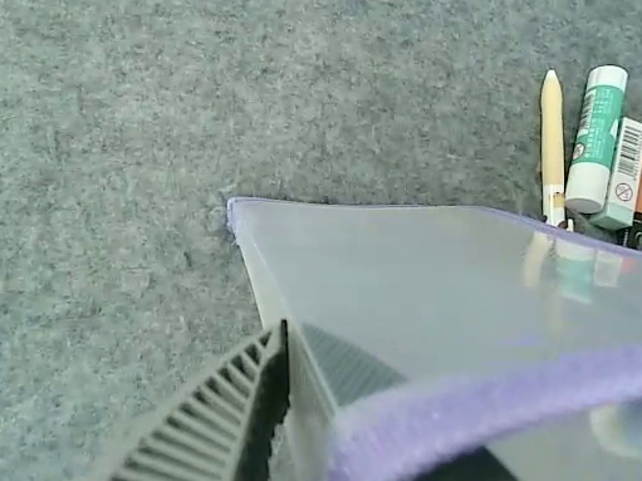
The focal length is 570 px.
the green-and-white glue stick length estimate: 8.3 cm.
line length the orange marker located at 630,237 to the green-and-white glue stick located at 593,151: 5.1 cm.
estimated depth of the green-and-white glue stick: 29.9 cm.
